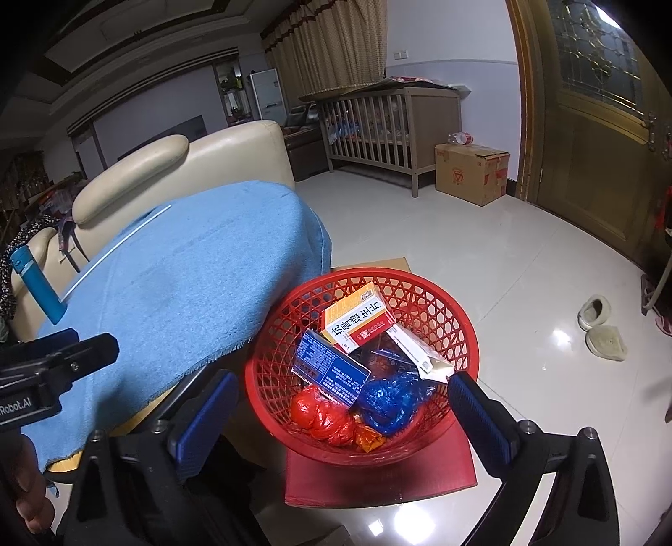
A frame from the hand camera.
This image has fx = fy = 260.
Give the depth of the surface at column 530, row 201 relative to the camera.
Approximately 156.1 centimetres.
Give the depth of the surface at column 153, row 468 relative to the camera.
Approximately 4.3 centimetres.
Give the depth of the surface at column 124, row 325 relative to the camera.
Approximately 27.1 centimetres.
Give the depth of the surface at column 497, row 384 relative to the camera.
Approximately 71.0 centimetres.
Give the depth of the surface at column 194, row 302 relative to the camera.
Approximately 27.6 centimetres.
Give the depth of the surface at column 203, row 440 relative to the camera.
Approximately 6.9 centimetres.
